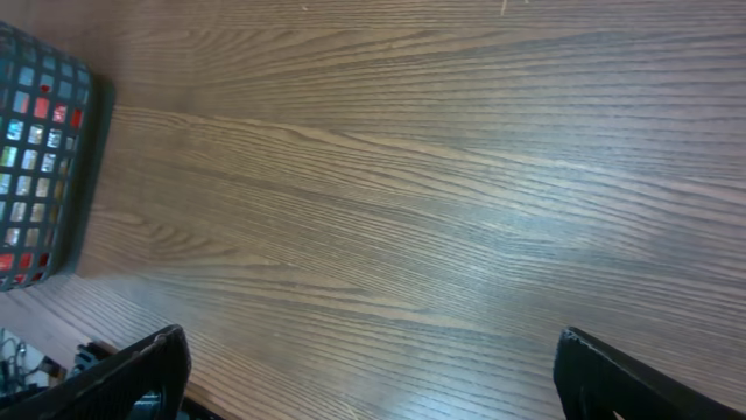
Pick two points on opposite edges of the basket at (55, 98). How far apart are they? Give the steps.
Actual span: about 33.0 cm
Opposite edges: (56, 49), (56, 272)
Span in the image = 272 - 49 = 223 px
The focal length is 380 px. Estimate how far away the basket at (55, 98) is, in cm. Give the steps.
Depth = focal length * actual span / span in the image = 380 * 33.0 / 223 = 56.2 cm
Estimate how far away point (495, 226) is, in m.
0.355
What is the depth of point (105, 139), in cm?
60.9
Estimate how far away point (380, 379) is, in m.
0.386
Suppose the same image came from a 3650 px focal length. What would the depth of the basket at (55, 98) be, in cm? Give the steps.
Depth = focal length * actual span / span in the image = 3650 * 33.0 / 223 = 540.1 cm
